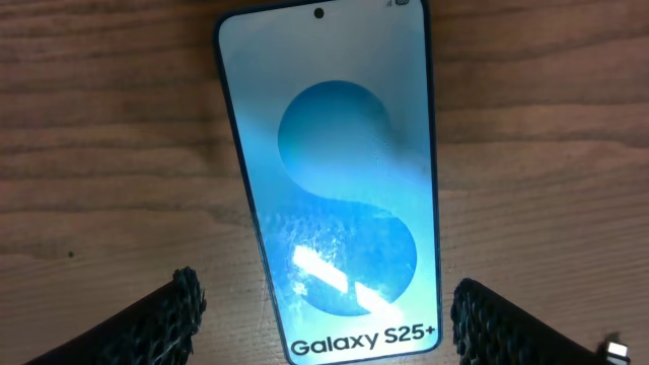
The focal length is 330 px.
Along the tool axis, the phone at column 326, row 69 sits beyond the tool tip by 2.0in.
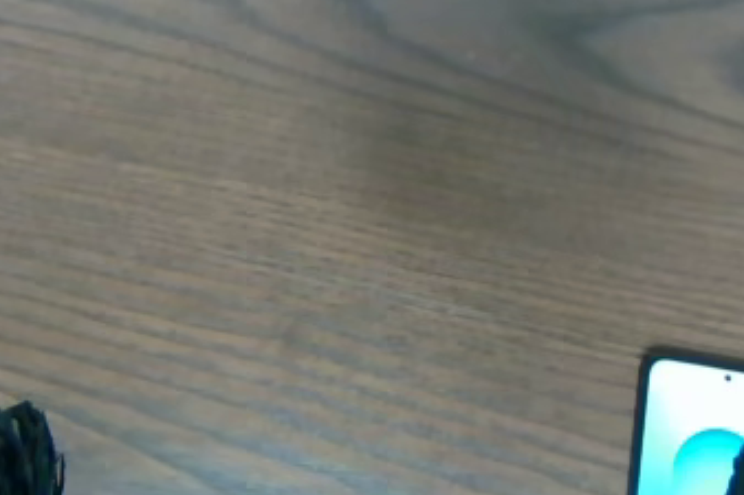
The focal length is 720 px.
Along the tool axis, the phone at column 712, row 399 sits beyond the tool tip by 7.2in.
